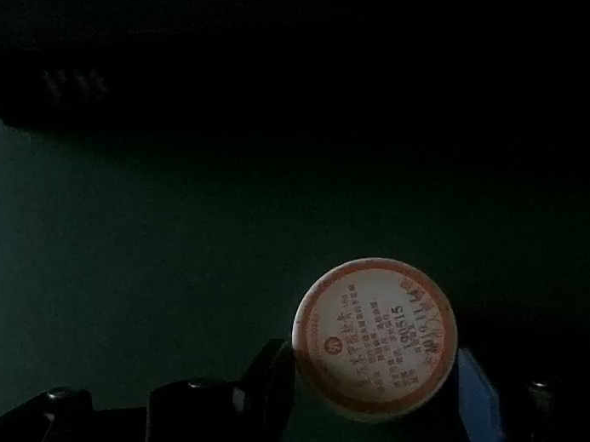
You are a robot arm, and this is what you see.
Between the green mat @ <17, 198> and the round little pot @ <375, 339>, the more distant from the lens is the green mat.
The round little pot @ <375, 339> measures 3.8 cm across.
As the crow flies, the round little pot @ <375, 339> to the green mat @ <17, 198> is 14.0 cm.
